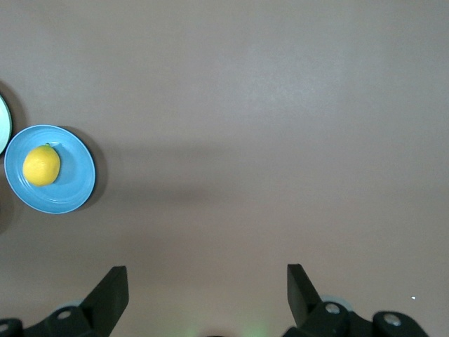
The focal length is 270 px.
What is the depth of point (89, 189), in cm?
59.0
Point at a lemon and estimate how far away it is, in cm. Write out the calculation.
Location: (41, 165)
Opposite edges: (27, 181), (56, 152)
Apparent span = √((56 - 27)² + (181 - 152)²) = 41 px
Real span ≈ 8.0 cm
Depth = focal length · real span / apparent span = 270 · 8.0 / 41 = 52.7 cm
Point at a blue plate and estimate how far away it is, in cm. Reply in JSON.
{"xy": [76, 184], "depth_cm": 59.9}
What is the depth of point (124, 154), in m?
0.596
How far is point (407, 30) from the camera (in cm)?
53.0
